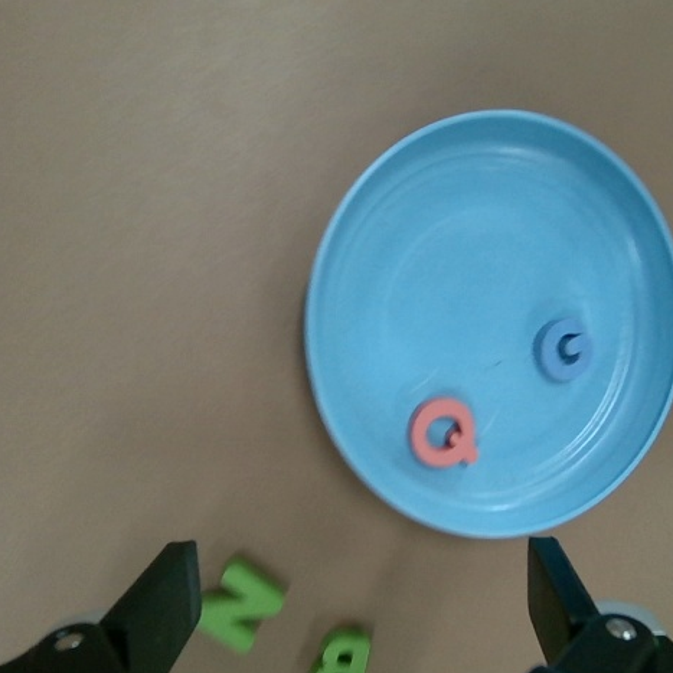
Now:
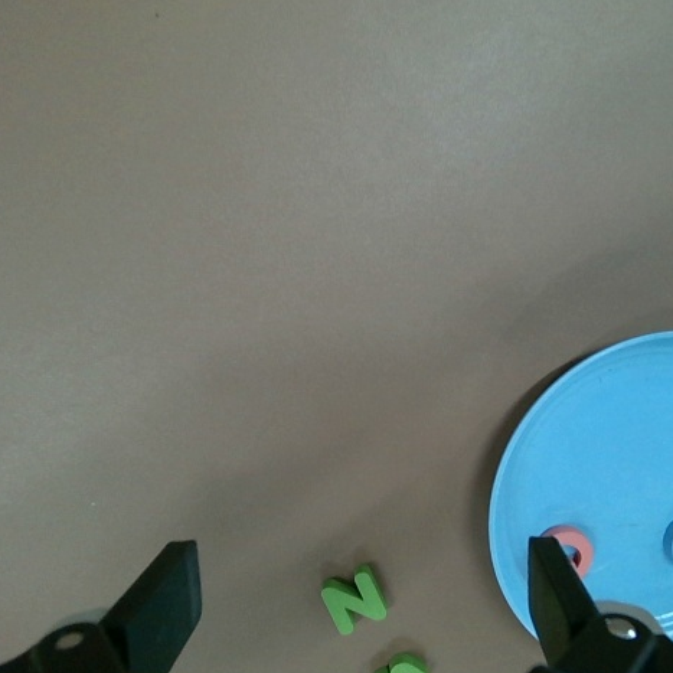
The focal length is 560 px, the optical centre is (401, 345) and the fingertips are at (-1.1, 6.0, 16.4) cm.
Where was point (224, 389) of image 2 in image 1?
out of view
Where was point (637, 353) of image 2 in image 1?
[405, 177]
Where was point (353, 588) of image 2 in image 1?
[225, 593]
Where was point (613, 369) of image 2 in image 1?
[390, 206]
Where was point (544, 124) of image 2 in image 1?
out of view
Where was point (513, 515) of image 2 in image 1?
[367, 415]
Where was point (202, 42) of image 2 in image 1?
out of view
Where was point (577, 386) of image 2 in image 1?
[361, 241]
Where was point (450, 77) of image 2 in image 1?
out of view
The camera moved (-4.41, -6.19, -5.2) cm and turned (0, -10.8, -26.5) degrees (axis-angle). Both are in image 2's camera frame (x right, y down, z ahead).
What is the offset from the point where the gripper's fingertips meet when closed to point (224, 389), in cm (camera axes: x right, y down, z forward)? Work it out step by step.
In image 1: out of view, so can't triangulate
Depth ≈ 29.6 cm
Right of the camera = (x - centre x) · depth / focal length = (224 - 401) · 29.6 / 560 = -9.4 cm
Down from the camera = (y - centre y) · depth / focal length = (389 - 345) · 29.6 / 560 = 2.3 cm
Offset = (right, down, depth) - fingertips = (-9.4, 2.3, 29.6) - (-1.1, 6.0, 16.4) = (-8.3, -3.7, 13.2) cm
Between the fingers? no
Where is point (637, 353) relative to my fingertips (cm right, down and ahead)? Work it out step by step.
In image 1: (405, 177)
Lens distortion: small
Corrected for the turn = (405, 177) rotated by (0, 10.8, 26.5) degrees = (586, 216)
Disparity in y = 216 - 353 = -137 px
Pixels from centre = 216 - 345 = -129 px
Depth = (focal length · move down - pixels from centre · move ahead) / disparity = (560 · (-6.19) - (-129) · (-5.2)) / (-137) = (-3466.4 - 670.8) / (-137) = -4137.2 / (-137) = 30.2 cm
Right of the camera = (x - centre x) · depth / focal length = (637 - 401) · 30.2 / 560 = 12.7 cm
Down from the camera = (y - centre y) · depth / focal length = (353 - 345) · 30.2 / 560 = 0.4 cm
Offset = (right, down, depth) - fingertips = (12.7, 0.4, 30.2) - (-1.1, 6.0, 16.4) = (13.8, -5.6, 13.8) cm
Between the fingers? no
